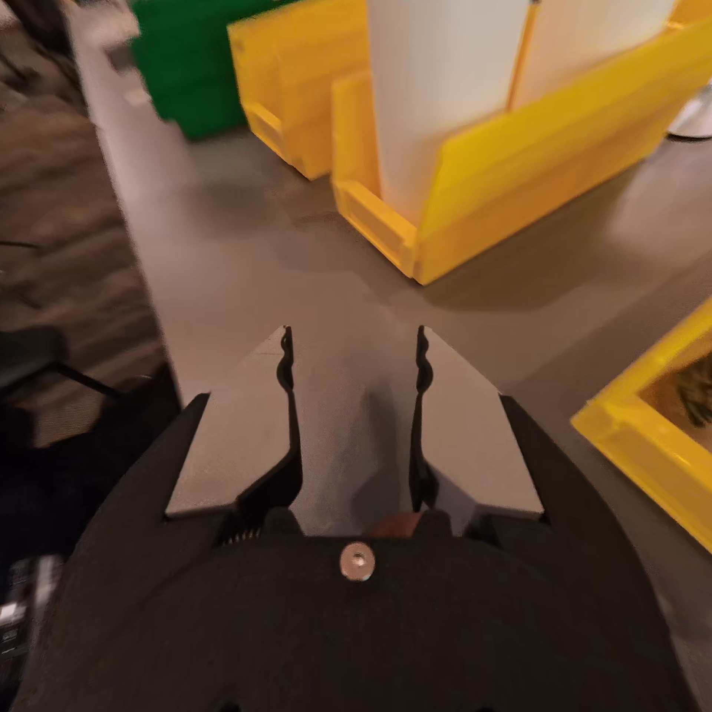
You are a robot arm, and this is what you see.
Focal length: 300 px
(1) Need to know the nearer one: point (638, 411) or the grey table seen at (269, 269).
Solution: point (638, 411)
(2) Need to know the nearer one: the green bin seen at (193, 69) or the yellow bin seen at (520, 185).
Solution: the yellow bin
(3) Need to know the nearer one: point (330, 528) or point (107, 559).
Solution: point (107, 559)
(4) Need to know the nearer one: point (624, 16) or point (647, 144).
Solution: point (624, 16)
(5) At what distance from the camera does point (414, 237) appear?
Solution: approximately 7.3 in
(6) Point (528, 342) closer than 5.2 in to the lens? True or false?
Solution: false
